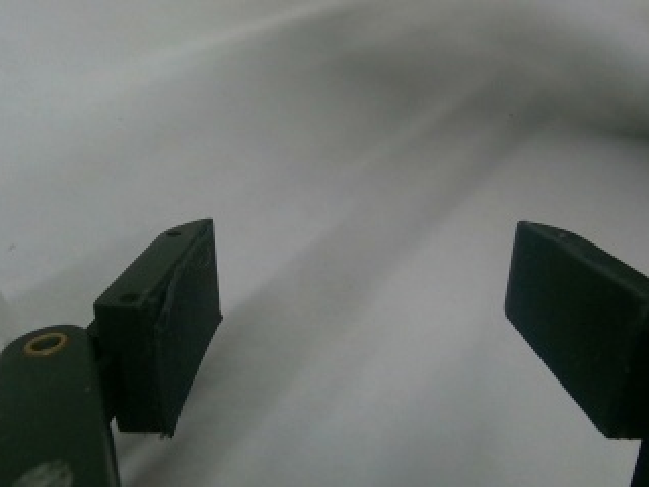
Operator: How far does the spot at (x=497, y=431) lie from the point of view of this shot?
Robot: about 0.152 meters
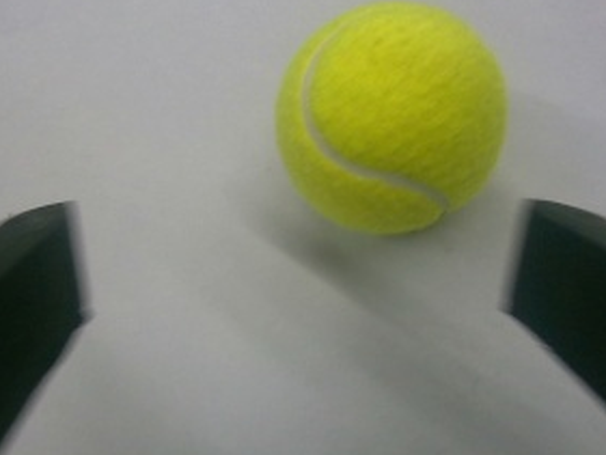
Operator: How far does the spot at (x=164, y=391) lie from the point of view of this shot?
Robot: about 0.146 meters
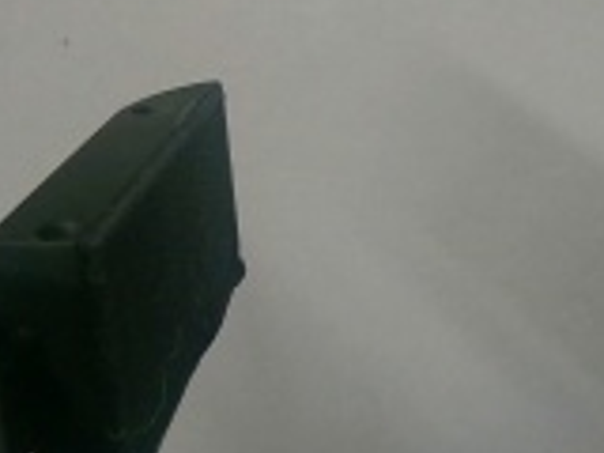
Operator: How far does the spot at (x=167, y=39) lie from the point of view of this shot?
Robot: about 0.178 meters
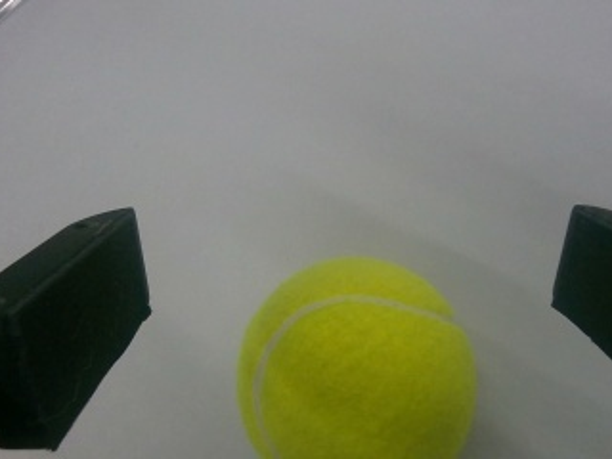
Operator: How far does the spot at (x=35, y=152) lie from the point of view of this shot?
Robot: about 0.242 meters
